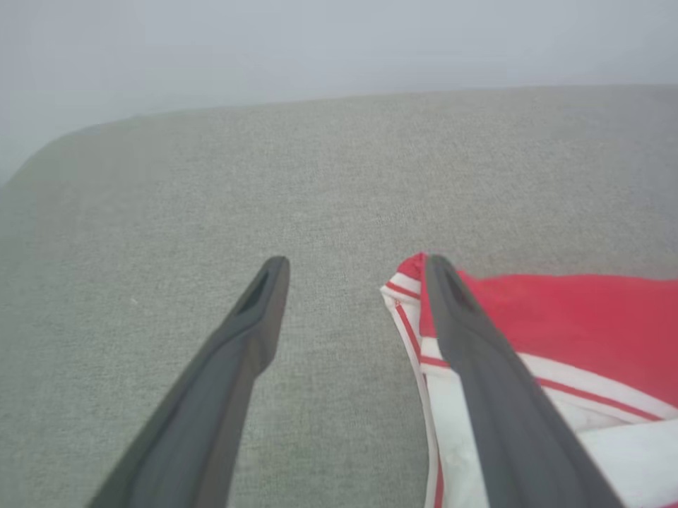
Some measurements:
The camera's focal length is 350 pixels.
In camera coordinates, the spot at pixel (401, 27) has a depth of 495 mm.
The estimated depth of the spot at pixel (185, 279) from the camera is 249 mm.
Measured from the camera, the spot at pixel (583, 277) is 207 mm away.
The distance from the camera to the spot at pixel (171, 28) is 494 mm.
Relative to the camera, the spot at pixel (623, 118) sits at a depth of 326 mm.
Seen from the camera, the spot at pixel (580, 357) lies at a depth of 174 mm.
